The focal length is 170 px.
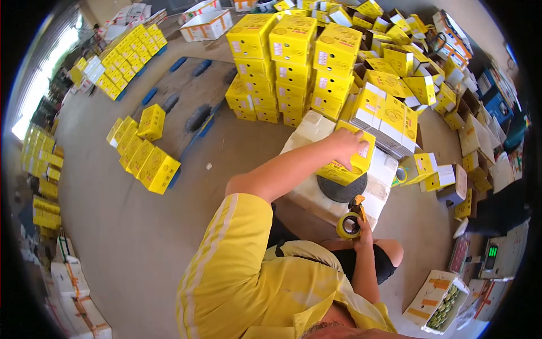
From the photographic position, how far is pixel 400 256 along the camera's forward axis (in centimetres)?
44.7

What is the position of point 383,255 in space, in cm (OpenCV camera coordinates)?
(39.9, 31.3, 46.0)

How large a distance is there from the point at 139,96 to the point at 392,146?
2.10 meters

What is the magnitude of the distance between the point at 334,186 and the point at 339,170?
0.14 m

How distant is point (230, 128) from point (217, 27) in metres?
1.40

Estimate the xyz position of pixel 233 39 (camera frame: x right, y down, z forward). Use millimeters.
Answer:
(-157, -532, 557)

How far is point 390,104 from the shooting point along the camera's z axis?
71.2 centimetres

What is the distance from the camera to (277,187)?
0.35 m

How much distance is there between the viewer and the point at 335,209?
0.70 metres

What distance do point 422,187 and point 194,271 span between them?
135.8 cm

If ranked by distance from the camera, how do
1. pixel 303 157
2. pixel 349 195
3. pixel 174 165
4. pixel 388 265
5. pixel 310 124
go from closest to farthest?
1. pixel 303 157
2. pixel 388 265
3. pixel 349 195
4. pixel 310 124
5. pixel 174 165

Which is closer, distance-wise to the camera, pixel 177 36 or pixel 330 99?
pixel 330 99

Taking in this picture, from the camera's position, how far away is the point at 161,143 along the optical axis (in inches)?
41.94

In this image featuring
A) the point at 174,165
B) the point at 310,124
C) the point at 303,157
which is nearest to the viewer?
the point at 303,157

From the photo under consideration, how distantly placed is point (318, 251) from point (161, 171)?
88.7 centimetres

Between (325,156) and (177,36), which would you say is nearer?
(325,156)

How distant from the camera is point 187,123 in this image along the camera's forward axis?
107.8 cm

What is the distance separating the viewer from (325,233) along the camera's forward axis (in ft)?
2.89

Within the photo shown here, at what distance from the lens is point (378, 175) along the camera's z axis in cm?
71.7

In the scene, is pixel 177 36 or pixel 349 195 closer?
pixel 349 195

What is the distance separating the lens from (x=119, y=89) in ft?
4.22

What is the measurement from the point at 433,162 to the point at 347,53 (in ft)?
2.93

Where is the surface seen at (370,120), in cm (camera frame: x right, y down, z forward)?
(47.5, -22.5, 70.2)
